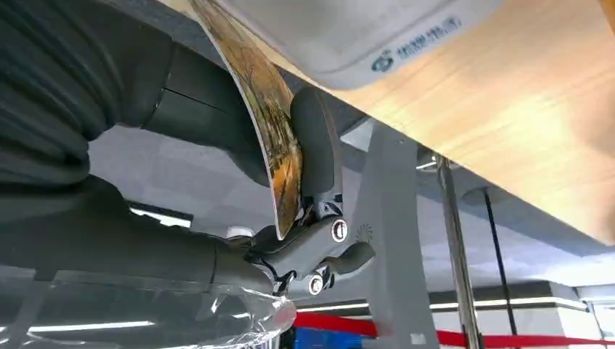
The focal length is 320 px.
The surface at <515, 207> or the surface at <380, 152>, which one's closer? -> The surface at <380, 152>
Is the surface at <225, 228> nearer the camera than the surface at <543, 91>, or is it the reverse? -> The surface at <543, 91>
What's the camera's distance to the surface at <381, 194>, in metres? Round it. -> 1.2 meters
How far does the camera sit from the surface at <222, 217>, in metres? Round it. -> 2.5 meters
